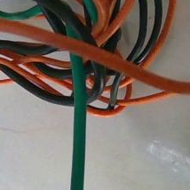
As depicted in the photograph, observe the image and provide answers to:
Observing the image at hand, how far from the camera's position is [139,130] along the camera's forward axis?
11.4cm

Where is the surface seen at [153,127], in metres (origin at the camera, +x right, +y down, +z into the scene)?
(0.018, 0.010, 0.110)

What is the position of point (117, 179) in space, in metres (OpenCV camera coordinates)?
(0.008, 0.030, 0.126)

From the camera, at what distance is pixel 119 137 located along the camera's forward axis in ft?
0.395

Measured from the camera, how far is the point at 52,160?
0.149 metres

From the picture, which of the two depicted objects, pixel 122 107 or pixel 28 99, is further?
pixel 28 99

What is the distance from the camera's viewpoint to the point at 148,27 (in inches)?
4.08

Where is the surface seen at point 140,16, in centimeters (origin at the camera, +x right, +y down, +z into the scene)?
(1.3, -2.2, 10.0)

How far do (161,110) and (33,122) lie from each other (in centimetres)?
6.7

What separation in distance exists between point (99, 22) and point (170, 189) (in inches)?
2.27

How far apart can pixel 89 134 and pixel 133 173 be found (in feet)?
0.073

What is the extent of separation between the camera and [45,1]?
8.2 cm

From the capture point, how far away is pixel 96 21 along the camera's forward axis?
8.8cm

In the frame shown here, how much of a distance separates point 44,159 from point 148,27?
0.258ft

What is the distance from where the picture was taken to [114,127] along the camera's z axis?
12.1 centimetres

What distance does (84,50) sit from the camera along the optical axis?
62 mm

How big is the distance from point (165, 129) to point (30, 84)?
1.70 inches

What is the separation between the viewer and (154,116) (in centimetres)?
10.9
